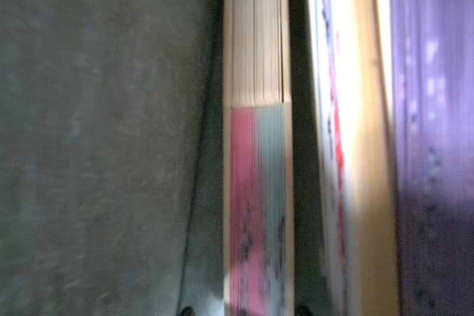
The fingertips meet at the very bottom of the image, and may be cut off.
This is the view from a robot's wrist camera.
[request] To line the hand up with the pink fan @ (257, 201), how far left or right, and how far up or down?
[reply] right: 0.007 meters and up: 0.040 meters
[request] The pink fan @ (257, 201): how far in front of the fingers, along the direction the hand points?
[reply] 0.016 meters
